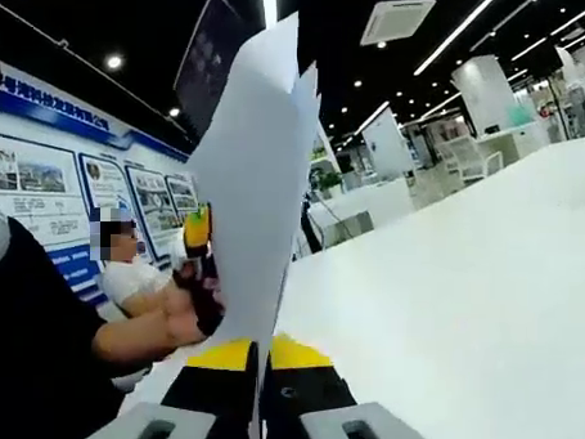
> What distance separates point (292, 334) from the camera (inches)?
Point (292, 334) sits about 10.7 in away.
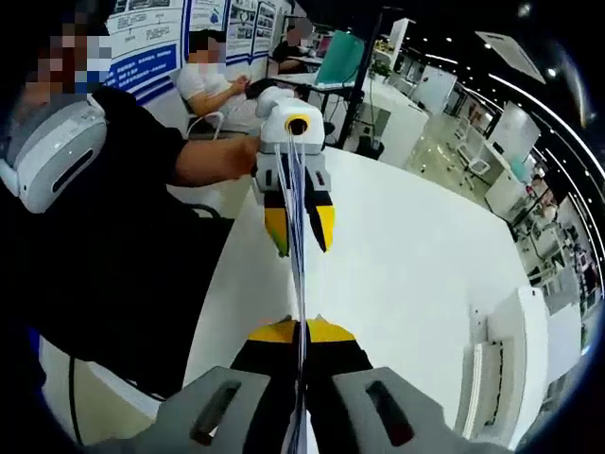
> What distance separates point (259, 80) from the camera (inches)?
Point (259, 80) sits about 47.0 in away.
